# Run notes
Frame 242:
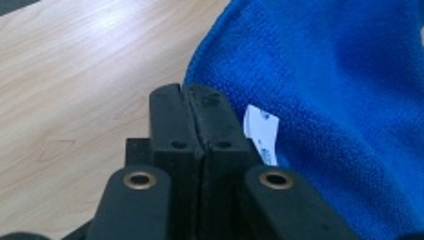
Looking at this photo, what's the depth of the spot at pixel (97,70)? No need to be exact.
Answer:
35 centimeters
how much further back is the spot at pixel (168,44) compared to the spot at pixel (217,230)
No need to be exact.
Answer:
31 centimeters
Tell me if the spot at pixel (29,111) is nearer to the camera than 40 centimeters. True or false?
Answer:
true
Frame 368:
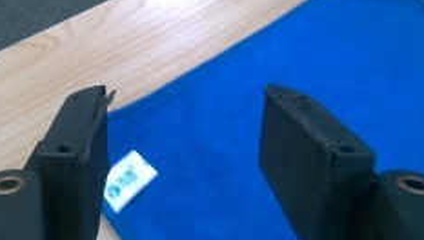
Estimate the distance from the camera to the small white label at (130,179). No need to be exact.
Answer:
23 centimeters
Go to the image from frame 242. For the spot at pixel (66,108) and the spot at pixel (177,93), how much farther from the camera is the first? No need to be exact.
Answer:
20 centimeters
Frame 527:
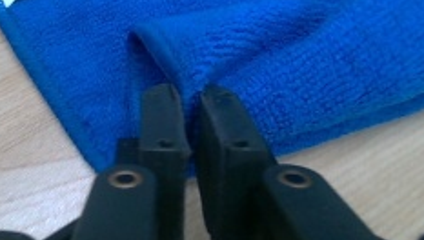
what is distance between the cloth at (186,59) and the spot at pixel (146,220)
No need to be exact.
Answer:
5 centimeters
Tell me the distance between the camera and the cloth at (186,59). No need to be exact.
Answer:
10 centimeters
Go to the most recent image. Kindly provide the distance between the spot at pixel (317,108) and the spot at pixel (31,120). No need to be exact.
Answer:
8 centimeters
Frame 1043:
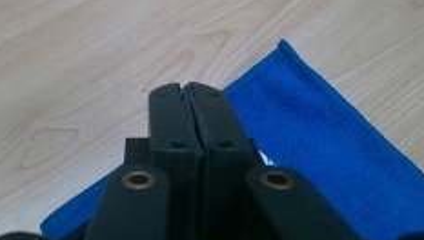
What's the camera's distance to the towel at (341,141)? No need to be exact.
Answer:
21 centimeters
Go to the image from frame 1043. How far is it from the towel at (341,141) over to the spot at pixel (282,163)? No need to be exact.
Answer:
3 centimeters
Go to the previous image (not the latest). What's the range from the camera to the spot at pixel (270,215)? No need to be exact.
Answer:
7 centimeters
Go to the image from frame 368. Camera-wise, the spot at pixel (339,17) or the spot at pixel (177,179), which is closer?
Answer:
the spot at pixel (177,179)
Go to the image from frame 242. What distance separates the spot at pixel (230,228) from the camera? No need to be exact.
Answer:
8 centimeters
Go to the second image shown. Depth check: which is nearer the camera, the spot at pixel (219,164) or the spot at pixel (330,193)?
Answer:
the spot at pixel (330,193)
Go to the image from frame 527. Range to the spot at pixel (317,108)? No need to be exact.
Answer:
11 centimeters
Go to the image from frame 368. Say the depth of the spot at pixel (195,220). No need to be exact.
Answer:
23 centimeters
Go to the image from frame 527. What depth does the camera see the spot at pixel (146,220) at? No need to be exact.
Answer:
6 centimeters
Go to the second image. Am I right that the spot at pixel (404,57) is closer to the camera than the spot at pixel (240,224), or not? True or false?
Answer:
false
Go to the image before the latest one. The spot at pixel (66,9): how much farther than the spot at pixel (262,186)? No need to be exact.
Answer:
6 centimeters
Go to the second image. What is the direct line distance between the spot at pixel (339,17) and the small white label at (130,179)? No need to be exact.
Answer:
21 centimeters
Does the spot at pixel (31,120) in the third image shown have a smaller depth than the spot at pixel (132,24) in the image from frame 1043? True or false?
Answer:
true
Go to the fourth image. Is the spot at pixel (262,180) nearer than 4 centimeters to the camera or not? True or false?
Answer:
false
